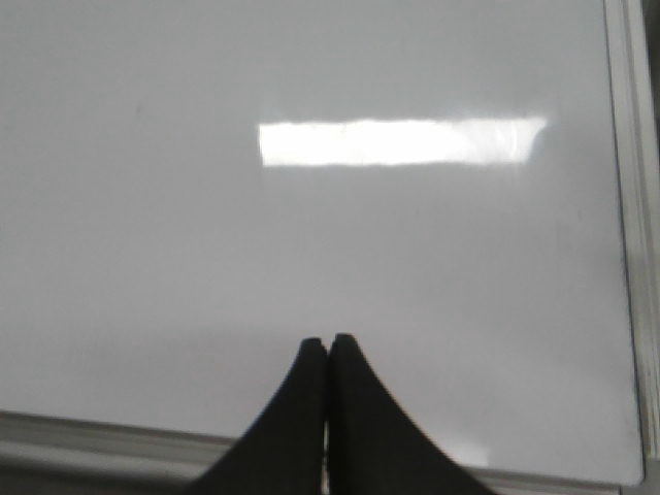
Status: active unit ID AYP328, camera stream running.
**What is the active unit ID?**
AYP328

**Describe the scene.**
A smooth, pale grey-white board with a light-coloured frame fills most of the view, with a bright patch of light reflected near the top. A dark, pointed gripper reaches up from the bottom edge. The board looks blank.

**Are the camera and the surface at (x=109, y=231) more than 10 centimetres apart? Return a boolean.**
true

**Can you tell how far the surface at (x=636, y=419) is from the camera? A rough figure will do. Don't use digits.**
twenty-one centimetres

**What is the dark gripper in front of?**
The dark gripper is in front of a pale, glossy board.

**What's the distance from my viewpoint to the board at (x=308, y=238)? A rough figure will do. Don't use digits.**
twenty-four centimetres

**For this image, determine the depth of the surface at (x=434, y=278). A rough figure will do. Don't use digits.**
twenty-four centimetres

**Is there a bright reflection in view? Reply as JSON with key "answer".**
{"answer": "yes"}

